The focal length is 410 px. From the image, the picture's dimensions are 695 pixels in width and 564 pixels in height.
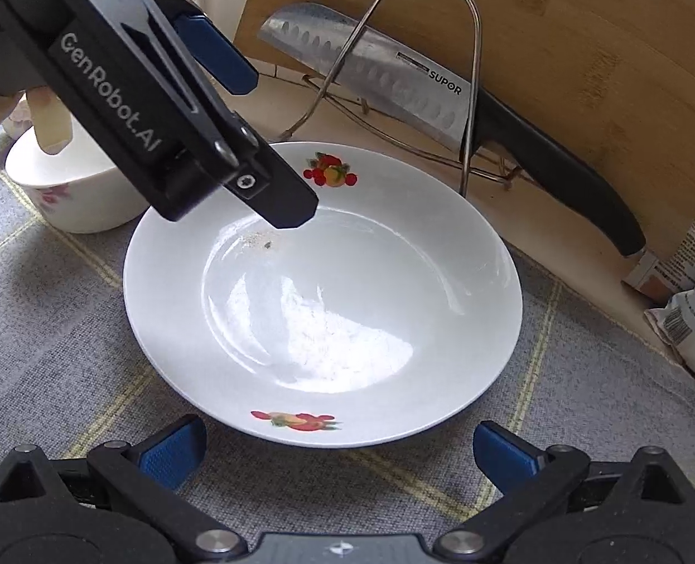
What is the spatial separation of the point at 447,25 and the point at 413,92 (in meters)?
0.051

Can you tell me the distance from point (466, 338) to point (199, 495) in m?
0.128

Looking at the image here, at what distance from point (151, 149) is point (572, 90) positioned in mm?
232

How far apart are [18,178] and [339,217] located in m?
0.185

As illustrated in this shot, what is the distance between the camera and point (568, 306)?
230 mm

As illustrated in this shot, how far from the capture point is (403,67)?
23.3 cm

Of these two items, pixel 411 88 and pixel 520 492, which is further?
pixel 411 88

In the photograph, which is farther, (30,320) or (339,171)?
(339,171)

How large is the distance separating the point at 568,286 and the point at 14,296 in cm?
33.1

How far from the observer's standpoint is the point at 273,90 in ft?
1.222

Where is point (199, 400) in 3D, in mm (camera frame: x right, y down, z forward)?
(-49, 39, 127)

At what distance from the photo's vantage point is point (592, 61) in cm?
18.8

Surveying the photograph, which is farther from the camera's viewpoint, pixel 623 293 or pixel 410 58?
pixel 623 293

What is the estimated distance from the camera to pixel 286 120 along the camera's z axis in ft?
1.072

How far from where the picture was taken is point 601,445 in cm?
17.0

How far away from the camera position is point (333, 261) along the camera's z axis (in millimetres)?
216

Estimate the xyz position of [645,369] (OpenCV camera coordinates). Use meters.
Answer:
(0.186, 0.049, 0.206)

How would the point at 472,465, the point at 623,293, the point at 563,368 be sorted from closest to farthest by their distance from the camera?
1. the point at 472,465
2. the point at 563,368
3. the point at 623,293

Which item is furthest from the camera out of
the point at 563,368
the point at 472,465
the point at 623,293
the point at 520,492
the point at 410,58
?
the point at 623,293

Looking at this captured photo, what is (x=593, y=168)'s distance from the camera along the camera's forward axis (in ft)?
0.694

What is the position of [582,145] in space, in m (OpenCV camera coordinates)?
(0.139, -0.085, 0.210)

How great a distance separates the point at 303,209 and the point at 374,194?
0.118m

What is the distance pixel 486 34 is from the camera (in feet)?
0.693
